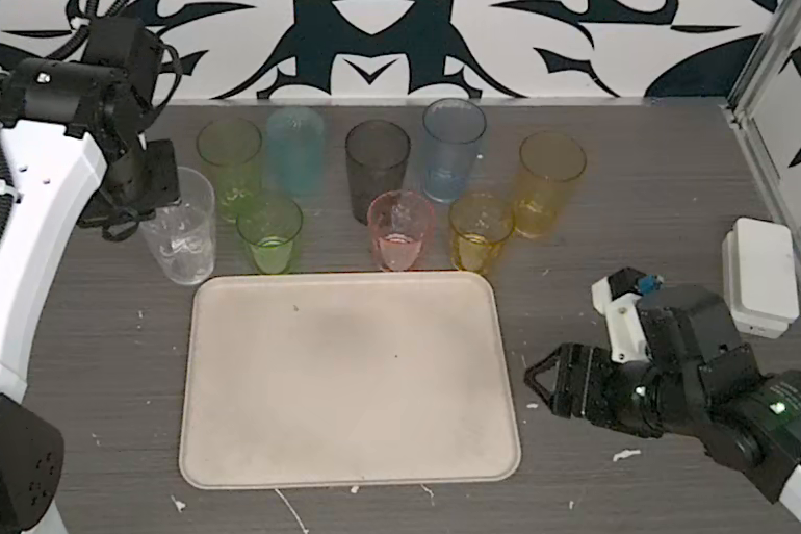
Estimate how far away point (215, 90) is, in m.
1.269
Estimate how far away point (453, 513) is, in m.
0.855
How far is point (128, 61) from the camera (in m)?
0.633
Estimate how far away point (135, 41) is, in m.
0.645
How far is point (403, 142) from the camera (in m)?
1.017
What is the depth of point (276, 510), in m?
0.854
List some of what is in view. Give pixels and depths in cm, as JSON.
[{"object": "tall green plastic cup", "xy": [231, 149], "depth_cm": 100.1}, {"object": "beige plastic tray", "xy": [345, 378], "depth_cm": 94.1}, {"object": "dark grey plastic cup", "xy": [377, 151], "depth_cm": 101.5}, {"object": "tall yellow plastic cup", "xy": [549, 163], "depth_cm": 98.9}, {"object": "tall blue plastic cup", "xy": [451, 126], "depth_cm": 104.3}, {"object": "short yellow plastic cup", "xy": [480, 223], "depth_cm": 104.6}]
